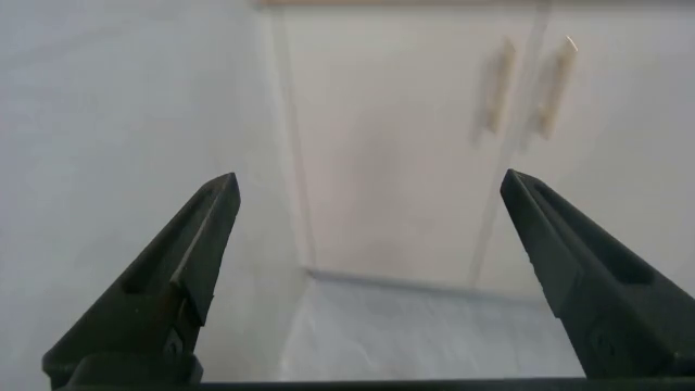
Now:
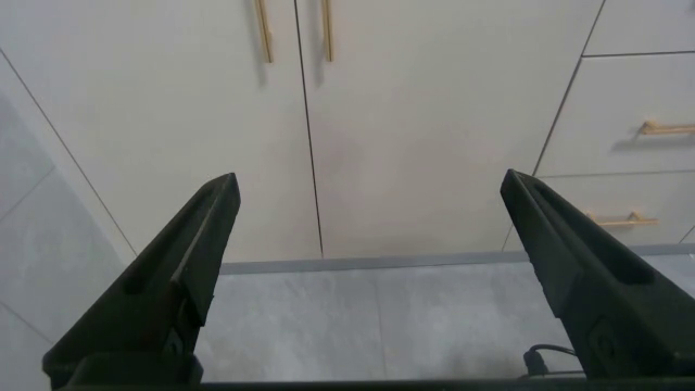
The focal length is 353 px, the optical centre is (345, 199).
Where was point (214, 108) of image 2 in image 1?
[430, 159]
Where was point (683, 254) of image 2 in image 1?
out of view
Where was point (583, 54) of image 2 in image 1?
out of view
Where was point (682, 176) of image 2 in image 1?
out of view
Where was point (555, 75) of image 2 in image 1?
out of view
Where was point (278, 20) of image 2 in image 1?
[507, 102]
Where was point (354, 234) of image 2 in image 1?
[507, 271]
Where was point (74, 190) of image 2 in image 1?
[294, 206]
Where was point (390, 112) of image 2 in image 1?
[576, 178]
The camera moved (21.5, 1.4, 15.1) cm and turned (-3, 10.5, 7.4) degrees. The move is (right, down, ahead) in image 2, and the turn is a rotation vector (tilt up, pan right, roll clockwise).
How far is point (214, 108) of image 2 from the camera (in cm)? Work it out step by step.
In image 1: (430, 159)
Lens distortion: small
Corrected for the turn = (430, 159) rotated by (3, -10.5, -7.4) degrees = (357, 135)
Disparity in x = 357 - 214 = 143 px
Pixels from centre = 357 - 345 = 12 px
Depth = (focal length * move right - pixels from centre * move ahead) / disparity = (353 * 21.5 - 12 * 15.1) / 143 = (7589.5 - 181.2) / 143 = 7408.3 / 143 = 51.8 cm
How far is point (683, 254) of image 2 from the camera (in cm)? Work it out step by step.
In image 1: out of view, so can't triangulate
Depth: about 88.9 cm
